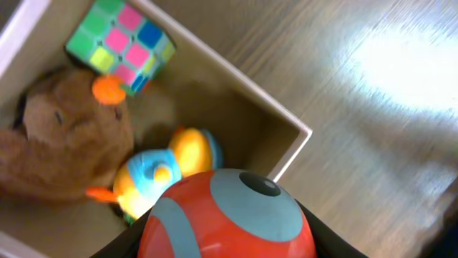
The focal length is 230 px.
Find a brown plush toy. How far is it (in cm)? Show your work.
Position in the image: (64, 153)
Edge pixels: (66, 69), (66, 200)
Apparent size = 200 - 69 = 131 px
Real size ≈ 10.1 cm
Distance = focal length × real size / apparent size = 230 × 10.1 / 131 = 17.7 cm
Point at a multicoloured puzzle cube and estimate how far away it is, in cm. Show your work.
Position in the image: (118, 42)
Edge pixels: (102, 73), (142, 16)
Apparent size = √((142 - 102)² + (73 - 16)²) = 70 px
Real size ≈ 5.4 cm
Distance = focal length × real size / apparent size = 230 × 5.4 / 70 = 17.7 cm
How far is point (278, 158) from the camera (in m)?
0.17
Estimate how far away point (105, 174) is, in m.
0.18
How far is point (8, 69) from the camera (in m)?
0.15
